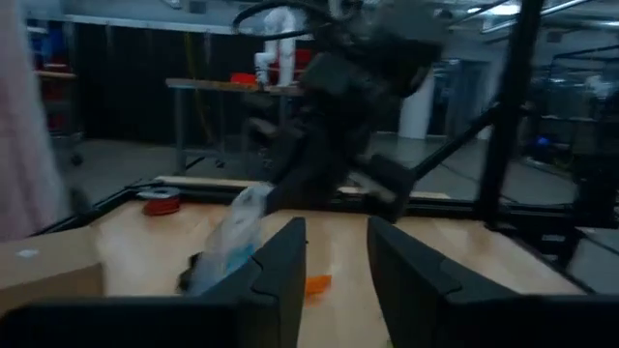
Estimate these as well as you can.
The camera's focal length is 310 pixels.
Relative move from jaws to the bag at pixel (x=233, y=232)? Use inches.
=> left by 2.7 inches, down by 2.6 inches, forward by 4.4 inches
